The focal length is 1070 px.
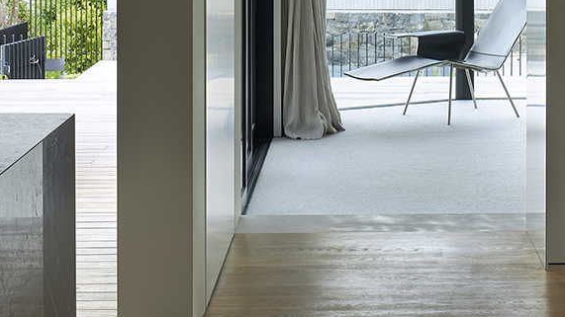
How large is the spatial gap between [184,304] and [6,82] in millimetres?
8285

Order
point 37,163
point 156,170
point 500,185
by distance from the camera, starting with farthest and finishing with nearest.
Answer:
point 500,185 > point 156,170 > point 37,163

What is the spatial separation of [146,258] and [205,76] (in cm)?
62

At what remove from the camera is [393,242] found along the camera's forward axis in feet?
14.7

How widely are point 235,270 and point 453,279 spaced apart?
84 centimetres

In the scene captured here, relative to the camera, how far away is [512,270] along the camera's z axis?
404 centimetres

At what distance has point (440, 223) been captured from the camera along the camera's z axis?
15.9 ft

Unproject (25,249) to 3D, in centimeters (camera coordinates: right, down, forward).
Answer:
(-52, 19, 225)

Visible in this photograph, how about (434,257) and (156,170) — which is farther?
(434,257)

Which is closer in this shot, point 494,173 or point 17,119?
point 17,119

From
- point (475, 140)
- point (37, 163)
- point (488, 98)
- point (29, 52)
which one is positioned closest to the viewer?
point (37, 163)

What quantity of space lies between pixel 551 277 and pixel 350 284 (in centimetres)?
76

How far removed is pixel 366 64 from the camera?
28.8 ft

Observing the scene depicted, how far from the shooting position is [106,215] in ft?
16.9

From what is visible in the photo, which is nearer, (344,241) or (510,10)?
(344,241)

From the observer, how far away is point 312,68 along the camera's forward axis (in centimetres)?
716

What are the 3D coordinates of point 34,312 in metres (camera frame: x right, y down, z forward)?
(-0.52, 0.33, 2.34)

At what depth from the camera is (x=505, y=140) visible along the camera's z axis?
6.94 metres

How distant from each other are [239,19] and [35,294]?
8.25ft

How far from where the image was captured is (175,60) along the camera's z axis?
329cm

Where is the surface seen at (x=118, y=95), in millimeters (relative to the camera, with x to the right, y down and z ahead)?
(-501, -195, 3364)

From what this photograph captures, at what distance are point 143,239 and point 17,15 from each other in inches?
519

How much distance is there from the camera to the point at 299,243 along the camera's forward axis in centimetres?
451
